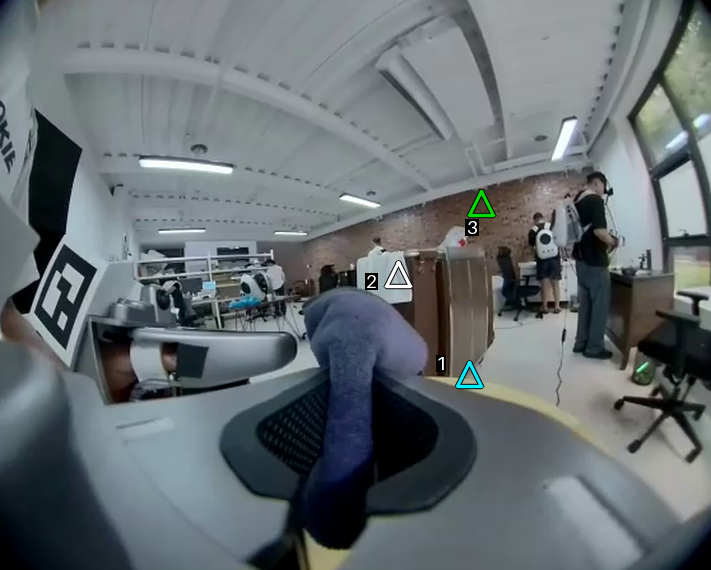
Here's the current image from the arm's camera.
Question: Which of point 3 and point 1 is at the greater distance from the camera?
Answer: point 3

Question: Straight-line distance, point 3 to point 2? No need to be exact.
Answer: about 3.8 m

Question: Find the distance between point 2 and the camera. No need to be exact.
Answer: about 0.9 m

